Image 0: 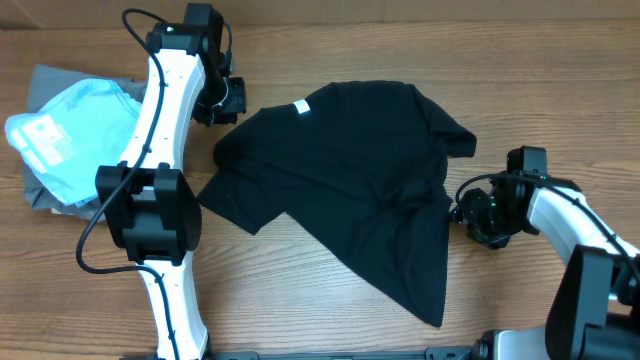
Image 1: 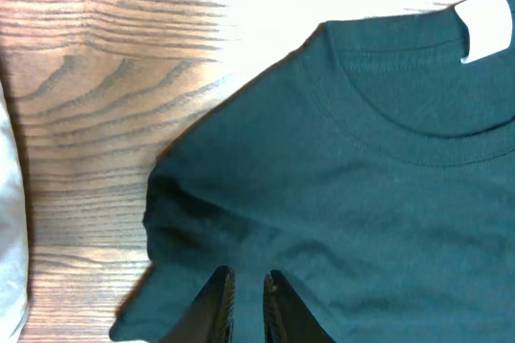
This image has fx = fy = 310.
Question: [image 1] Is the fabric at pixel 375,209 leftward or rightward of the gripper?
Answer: Right

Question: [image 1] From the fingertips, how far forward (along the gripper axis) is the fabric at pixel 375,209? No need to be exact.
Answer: Approximately 11 centimetres

